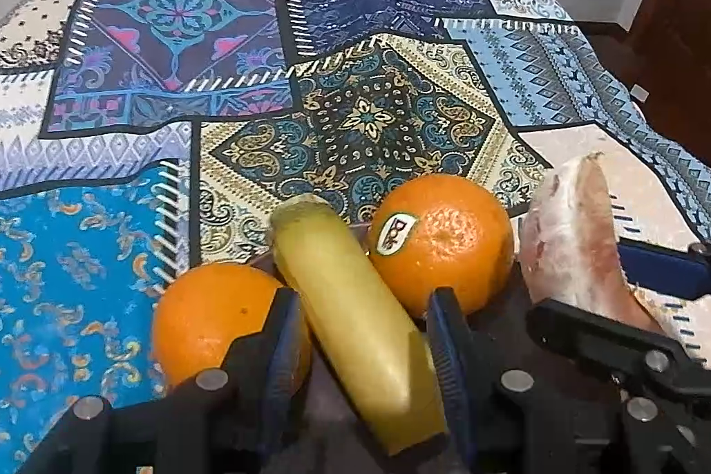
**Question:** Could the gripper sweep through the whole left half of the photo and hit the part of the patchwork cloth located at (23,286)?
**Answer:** yes

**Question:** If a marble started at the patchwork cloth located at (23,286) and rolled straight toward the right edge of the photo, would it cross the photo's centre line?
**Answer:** yes

